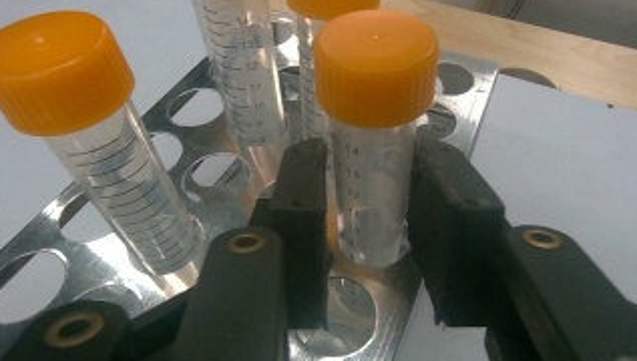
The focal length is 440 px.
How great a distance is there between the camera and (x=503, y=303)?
7.2 cm

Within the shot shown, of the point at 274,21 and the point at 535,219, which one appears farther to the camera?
the point at 535,219

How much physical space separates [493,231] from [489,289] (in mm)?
12

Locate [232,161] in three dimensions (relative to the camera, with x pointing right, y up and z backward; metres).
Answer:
(-0.025, 0.006, -0.131)

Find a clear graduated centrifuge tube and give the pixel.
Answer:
[374,189]

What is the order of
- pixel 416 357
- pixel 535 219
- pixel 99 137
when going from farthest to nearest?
1. pixel 535 219
2. pixel 416 357
3. pixel 99 137

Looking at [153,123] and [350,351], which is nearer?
[350,351]

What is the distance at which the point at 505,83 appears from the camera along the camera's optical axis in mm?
262

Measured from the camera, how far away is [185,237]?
109 millimetres

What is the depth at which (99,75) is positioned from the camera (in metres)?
0.071

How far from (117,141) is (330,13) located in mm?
49

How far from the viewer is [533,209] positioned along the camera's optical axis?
20.3 cm

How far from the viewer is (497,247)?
0.073 m

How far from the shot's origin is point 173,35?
1.008 ft

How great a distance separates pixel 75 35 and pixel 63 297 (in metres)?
0.063

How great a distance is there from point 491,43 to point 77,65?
0.316 metres

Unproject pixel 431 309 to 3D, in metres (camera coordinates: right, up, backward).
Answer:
(0.045, -0.052, -0.174)

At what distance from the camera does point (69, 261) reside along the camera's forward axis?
4.39 inches

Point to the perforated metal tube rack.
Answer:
(41, 291)
